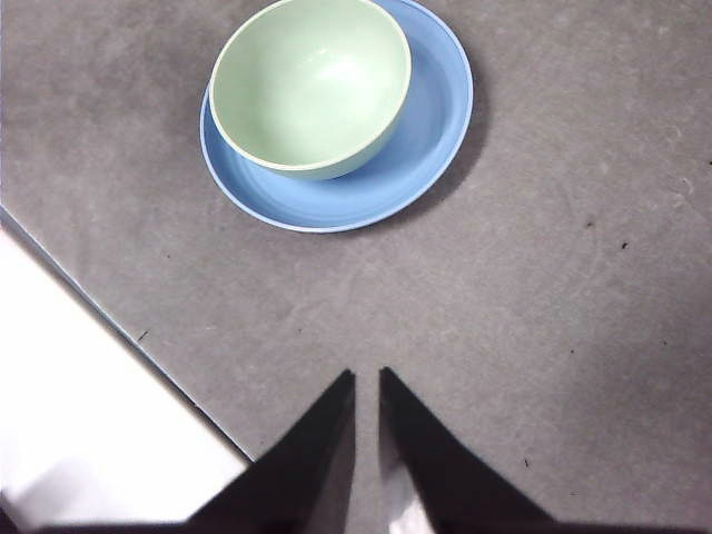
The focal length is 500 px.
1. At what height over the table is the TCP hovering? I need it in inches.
7.9
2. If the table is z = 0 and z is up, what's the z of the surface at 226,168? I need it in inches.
0.7
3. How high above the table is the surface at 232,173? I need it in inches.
0.7
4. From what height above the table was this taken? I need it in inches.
12.8
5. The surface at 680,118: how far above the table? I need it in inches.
0.0
